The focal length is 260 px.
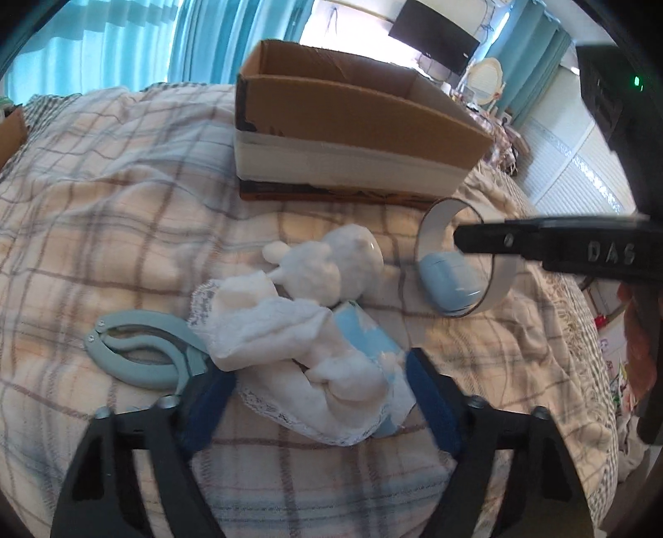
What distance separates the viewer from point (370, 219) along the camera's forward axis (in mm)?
232

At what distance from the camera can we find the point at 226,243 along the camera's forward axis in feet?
0.558

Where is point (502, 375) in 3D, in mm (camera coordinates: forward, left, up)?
(177, -163, -84)

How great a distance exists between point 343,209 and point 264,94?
5.06 inches

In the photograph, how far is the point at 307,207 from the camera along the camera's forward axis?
0.215 m

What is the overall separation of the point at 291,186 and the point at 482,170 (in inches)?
17.01

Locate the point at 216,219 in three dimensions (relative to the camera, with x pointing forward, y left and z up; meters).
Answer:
(0.182, 0.081, 0.049)

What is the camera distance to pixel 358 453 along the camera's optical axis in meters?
0.126

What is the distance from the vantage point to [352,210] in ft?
0.757

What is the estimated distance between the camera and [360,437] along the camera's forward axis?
9.6 cm

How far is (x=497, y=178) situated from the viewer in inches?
16.40

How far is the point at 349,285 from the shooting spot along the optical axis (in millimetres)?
157

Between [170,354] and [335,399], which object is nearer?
[335,399]

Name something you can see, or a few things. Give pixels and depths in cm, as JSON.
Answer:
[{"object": "white plush toy", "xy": [327, 269], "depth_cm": 14.9}]

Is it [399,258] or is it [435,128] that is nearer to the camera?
[435,128]

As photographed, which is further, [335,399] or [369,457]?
[369,457]

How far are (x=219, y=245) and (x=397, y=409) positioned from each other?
15.2cm

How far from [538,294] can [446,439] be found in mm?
326
